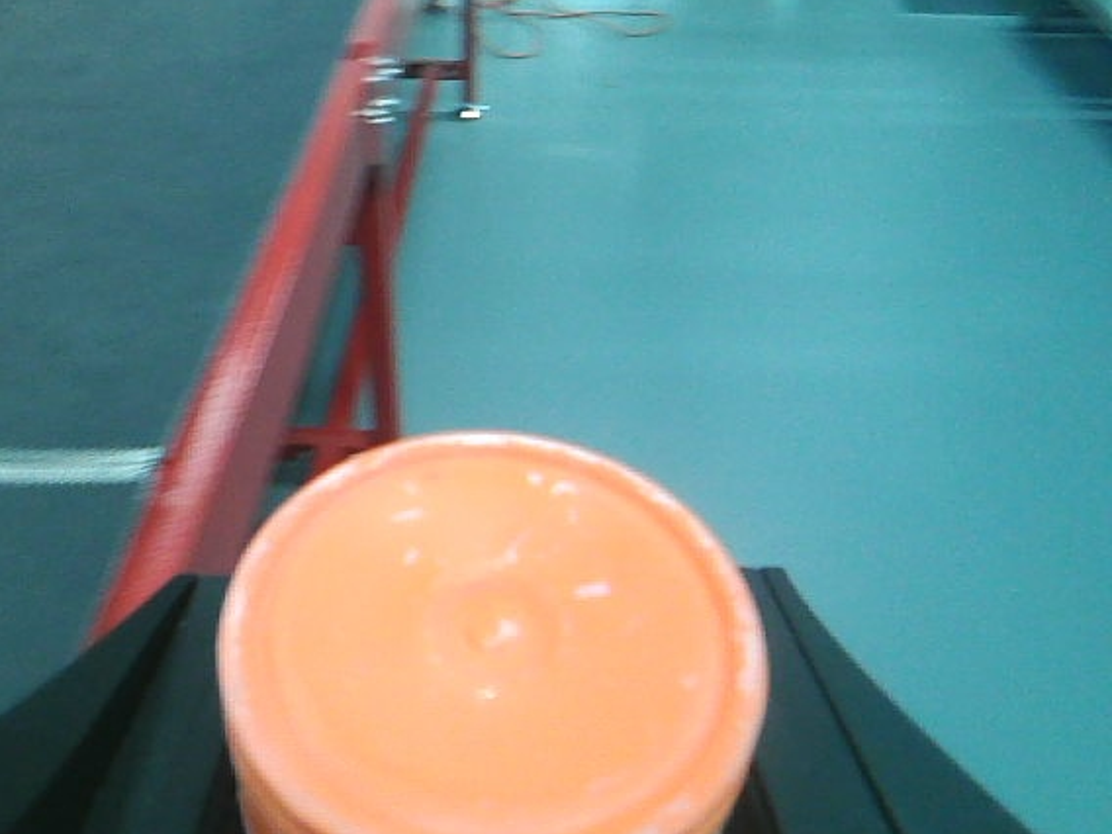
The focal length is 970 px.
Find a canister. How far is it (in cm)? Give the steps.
Pixel: (490, 647)
Opposite edges: (218, 650), (766, 650)
Size in pixels = 766 - 218 = 548 px
Actual size ~ 4.9 cm
Depth = focal length * actual size / size in pixels = 970 * 4.9 / 548 = 8.7 cm
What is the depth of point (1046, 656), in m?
1.326
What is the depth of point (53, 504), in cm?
55.2
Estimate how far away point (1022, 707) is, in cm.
126.8
